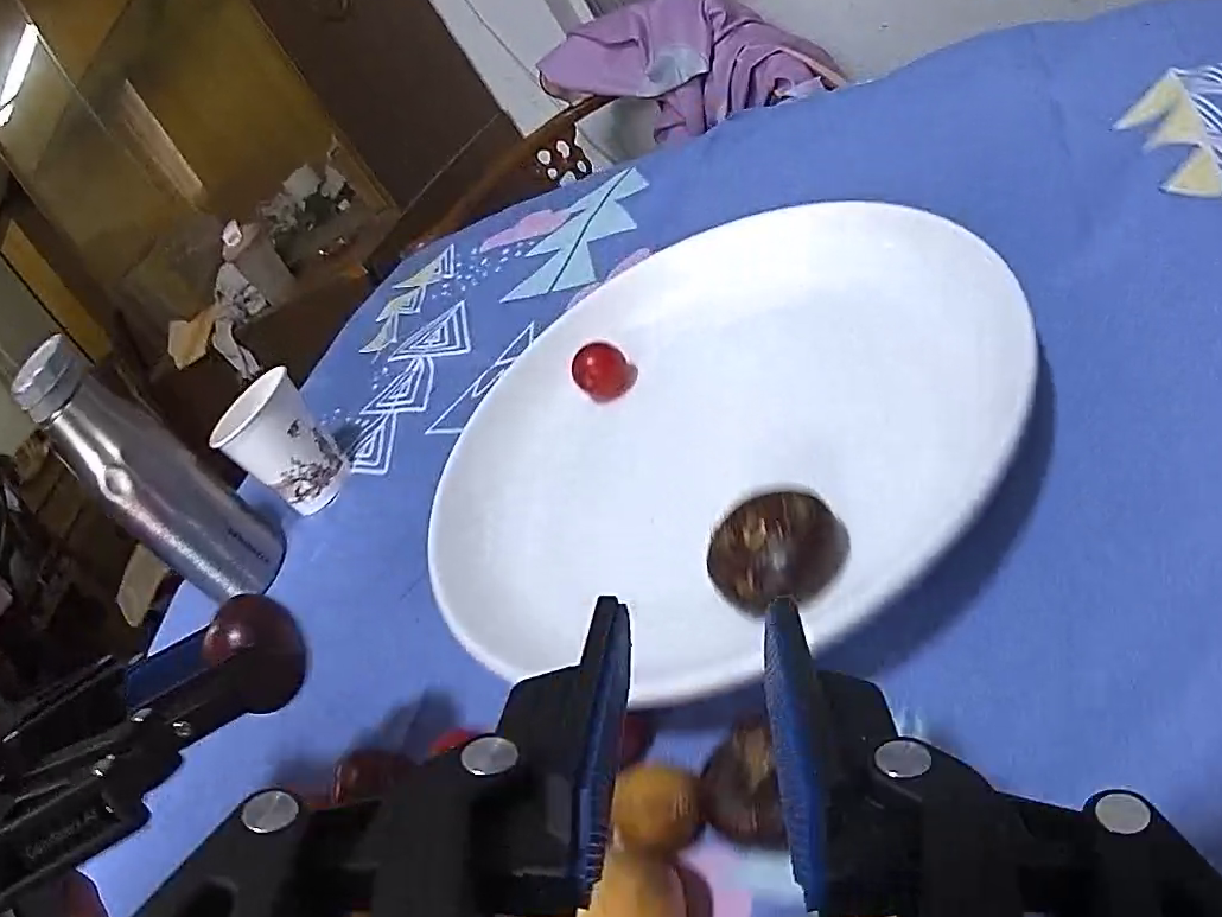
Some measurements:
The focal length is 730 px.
Seen from the camera, of the dark brown fruit @ (776, 545) and the cherry tomato @ (598, 368) the further one is the cherry tomato.
The width across the dark brown fruit @ (776, 545) works out to 1.7 inches.
In camera coordinates, the white plate @ (842, 351) has a depth of 12.1 inches.
